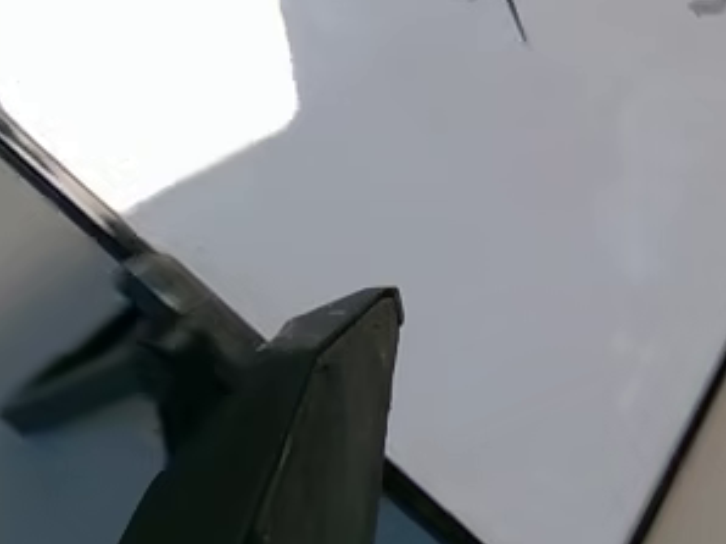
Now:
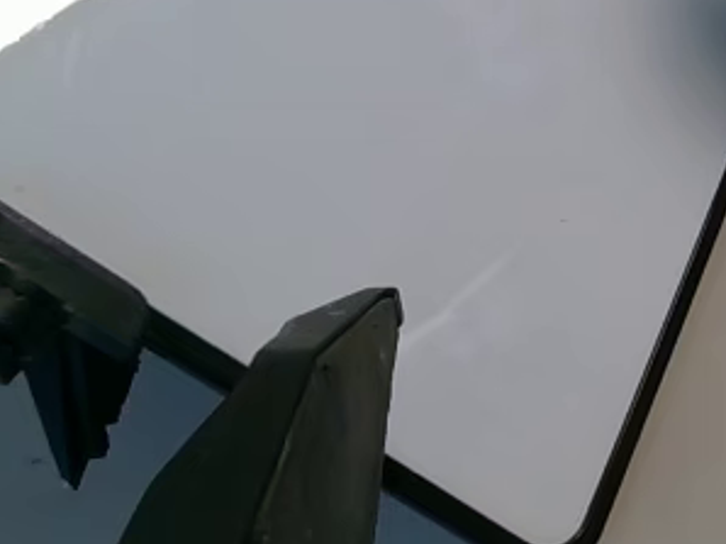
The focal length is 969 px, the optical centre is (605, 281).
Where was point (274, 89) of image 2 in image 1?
[381, 215]
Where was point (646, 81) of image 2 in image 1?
[672, 242]
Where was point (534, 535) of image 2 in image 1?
out of view
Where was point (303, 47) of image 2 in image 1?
[405, 188]
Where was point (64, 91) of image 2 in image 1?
[235, 200]
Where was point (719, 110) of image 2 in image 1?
out of view
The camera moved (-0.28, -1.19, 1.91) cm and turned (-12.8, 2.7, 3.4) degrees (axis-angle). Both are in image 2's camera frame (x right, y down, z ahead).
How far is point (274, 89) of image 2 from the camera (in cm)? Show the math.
In image 1: (381, 215)
Lens distortion: small
Without the rotation = (381, 215) rotated by (12.8, -2.7, -3.4) degrees = (312, 4)
Parallax in y = 4 - 89 = -85 px
Pixels from centre = 4 - 281 = -277 px
Depth = (focal length × move down - pixels from centre × move ahead) / parallax = (969 × (-1.19) - (-277) × 1.91) / (-85) = (-1153.11 - (-529.07)) / (-85) = -624.04 / (-85) = 7.3 cm
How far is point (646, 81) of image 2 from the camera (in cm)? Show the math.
In image 1: (672, 242)
Lens distortion: small
Without the rotation = (672, 242) rotated by (12.8, -2.7, -3.4) degrees = (619, 17)
Parallax in y = 17 - 81 = -64 px
Pixels from centre = 17 - 281 = -264 px
Depth = (focal length × move down - pixels from centre × move ahead) / parallax = (969 × (-1.19) - (-264) × 1.91) / (-64) = (-1153.11 - (-504.24)) / (-64) = -648.87 / (-64) = 10.1 cm
